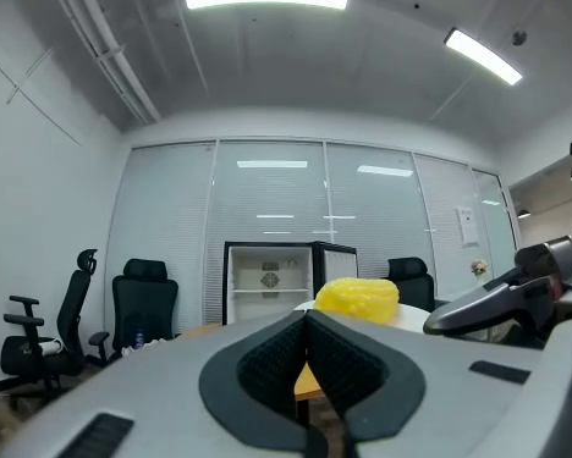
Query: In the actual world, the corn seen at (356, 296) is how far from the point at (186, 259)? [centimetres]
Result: roughly 156.9 centimetres
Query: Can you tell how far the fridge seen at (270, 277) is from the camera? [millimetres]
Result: Roughly 971 millimetres.
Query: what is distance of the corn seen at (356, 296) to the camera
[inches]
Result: It's 6.0 inches away.
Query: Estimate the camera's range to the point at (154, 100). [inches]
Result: It's about 73.4 inches away.
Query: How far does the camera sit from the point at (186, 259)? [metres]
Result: Around 1.436 metres.
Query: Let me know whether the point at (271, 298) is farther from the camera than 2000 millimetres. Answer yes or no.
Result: no
